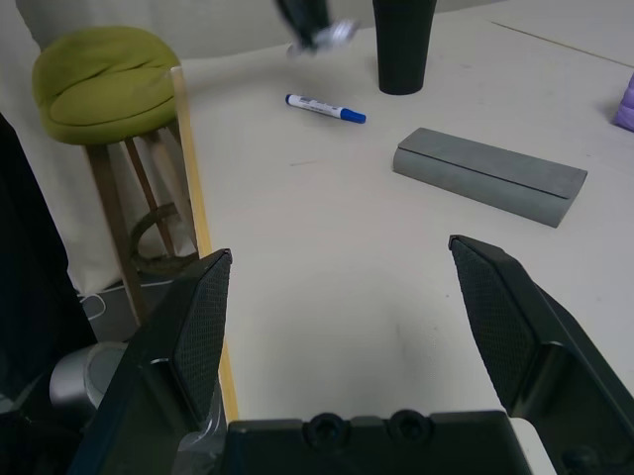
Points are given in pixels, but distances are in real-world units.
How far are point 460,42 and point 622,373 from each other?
0.622 meters

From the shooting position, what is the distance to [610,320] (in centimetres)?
24.6

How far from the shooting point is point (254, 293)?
29.4 cm

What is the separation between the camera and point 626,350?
22.9cm

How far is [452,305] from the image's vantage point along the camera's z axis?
26.7cm

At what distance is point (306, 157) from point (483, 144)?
0.598 feet

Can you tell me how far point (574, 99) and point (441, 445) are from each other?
21.57 inches

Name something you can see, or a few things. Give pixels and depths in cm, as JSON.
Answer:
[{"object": "black cup", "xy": [401, 50], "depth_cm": 49.5}, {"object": "blue-capped marker", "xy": [326, 108], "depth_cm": 50.5}]

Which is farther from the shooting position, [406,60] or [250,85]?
[250,85]

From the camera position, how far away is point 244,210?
1.222ft

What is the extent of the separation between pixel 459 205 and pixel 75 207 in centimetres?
121.5

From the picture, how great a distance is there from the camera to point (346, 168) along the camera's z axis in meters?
0.410

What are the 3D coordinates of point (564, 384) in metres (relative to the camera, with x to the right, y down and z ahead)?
(0.052, 0.031, 0.080)

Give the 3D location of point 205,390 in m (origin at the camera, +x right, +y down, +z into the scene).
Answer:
(-0.027, 0.038, 0.096)

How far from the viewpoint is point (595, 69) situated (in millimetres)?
528

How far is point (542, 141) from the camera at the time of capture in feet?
1.347

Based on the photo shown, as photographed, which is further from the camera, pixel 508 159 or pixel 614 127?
pixel 614 127

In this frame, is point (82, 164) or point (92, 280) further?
point (92, 280)
